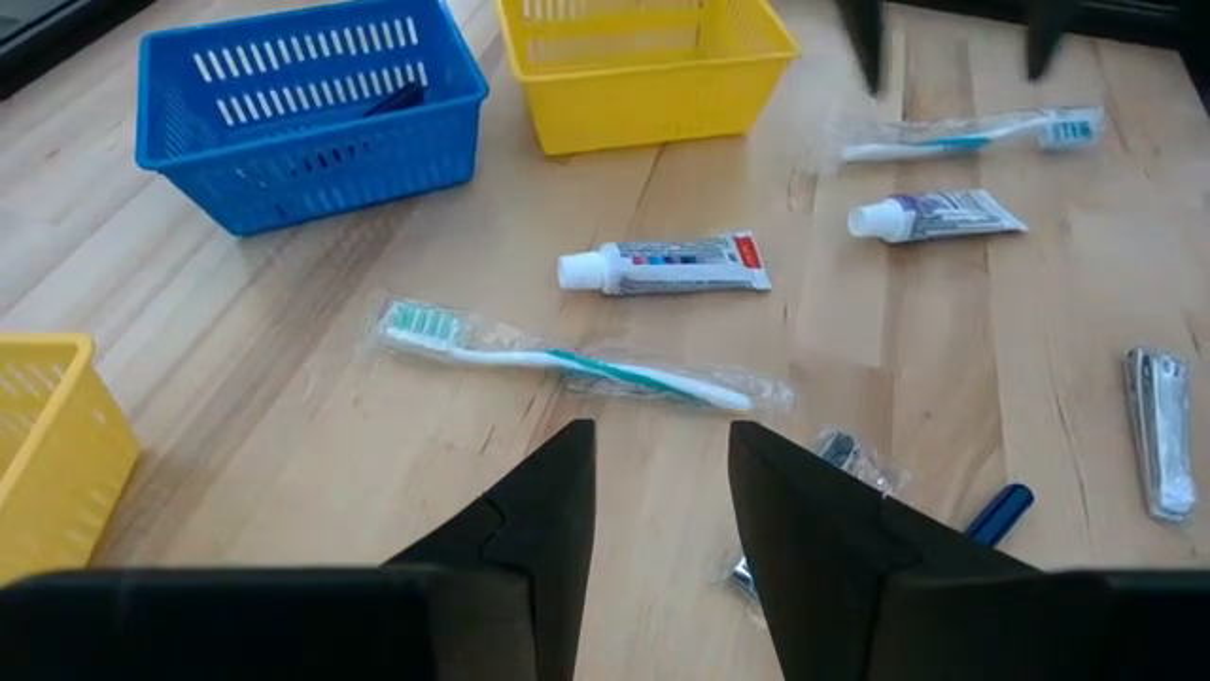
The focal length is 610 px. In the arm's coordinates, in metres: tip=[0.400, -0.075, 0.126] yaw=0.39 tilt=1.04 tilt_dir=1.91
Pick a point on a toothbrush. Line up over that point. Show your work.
Toothbrush: at (422, 328)
Going straight down, the gripper lands at: (615, 638)
Error right in the image ≈ -0.083 m
Error up in the image ≈ 0.119 m
Image right, in the arm's axes = (cos(yaw), sin(yaw)) = (cos(0.39), sin(0.39)) = (0.925, 0.380)
Image up, in the arm's axes = (-sin(yaw), cos(yaw)) = (-0.380, 0.925)
Move = error right × image right + error up × image up = -0.083 × (0.925, 0.380) + 0.119 × (-0.380, 0.925) = (-0.122, 0.079) m
Target = tip + move = (0.400, -0.075) + (-0.122, 0.079) = (0.278, 0.004) m
Distance to move = √((-0.122)² + 0.079²) = 0.145 m
Lined up before moving (within 0.02 m)? 0.145 ≥ 0.02, so no
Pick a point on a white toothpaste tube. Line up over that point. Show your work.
White toothpaste tube: at (715, 263)
Going straight down, the gripper lands at: (615, 638)
Error right in the image ≈ 0.047 m
Error up in the image ≈ 0.160 m
Image right, in the arm's axes = (cos(yaw), sin(yaw)) = (cos(0.39), sin(0.39)) = (0.925, 0.380)
Image up, in the arm's axes = (-sin(yaw), cos(yaw)) = (-0.380, 0.925)
Move = error right × image right + error up × image up = 0.047 × (0.925, 0.380) + 0.160 × (-0.380, 0.925) = (-0.017, 0.166) m
Target = tip + move = (0.400, -0.075) + (-0.017, 0.166) = (0.383, 0.091) m
Distance to move = √((-0.017)² + 0.166²) = 0.167 m
Lined up before moving (within 0.02 m)? 0.167 ≥ 0.02, so no
